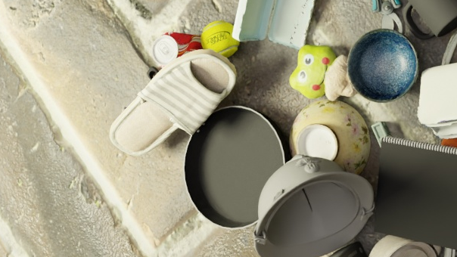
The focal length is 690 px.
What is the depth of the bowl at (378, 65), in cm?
108.9
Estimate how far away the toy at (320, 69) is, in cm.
113.2
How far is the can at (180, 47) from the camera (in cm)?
119.0
